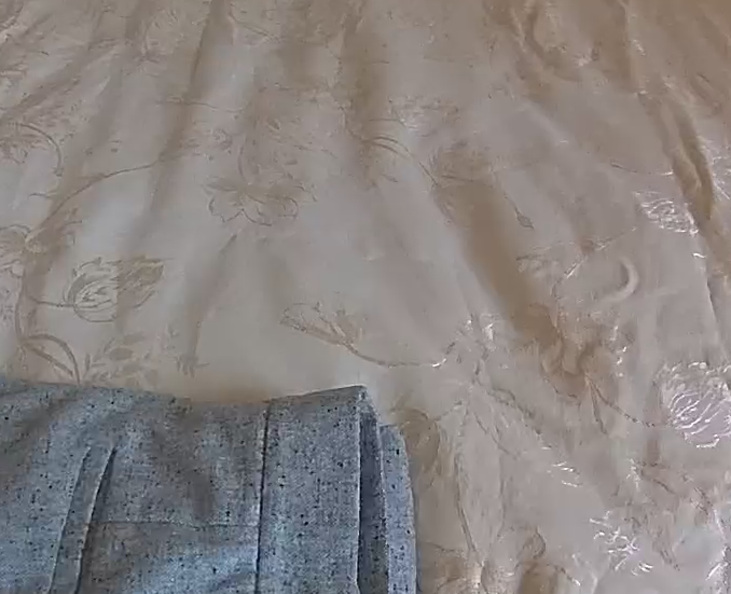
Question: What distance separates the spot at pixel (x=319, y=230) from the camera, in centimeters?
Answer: About 49 cm from the camera.

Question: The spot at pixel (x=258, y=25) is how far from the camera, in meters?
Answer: Somewhere near 0.73 m.

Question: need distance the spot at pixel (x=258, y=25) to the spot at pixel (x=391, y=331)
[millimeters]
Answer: approx 430 mm

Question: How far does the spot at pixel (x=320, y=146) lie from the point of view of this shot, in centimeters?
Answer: The camera is 56 cm from the spot at pixel (x=320, y=146).

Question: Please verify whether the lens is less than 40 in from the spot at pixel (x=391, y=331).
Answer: yes

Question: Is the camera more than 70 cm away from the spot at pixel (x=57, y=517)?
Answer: no

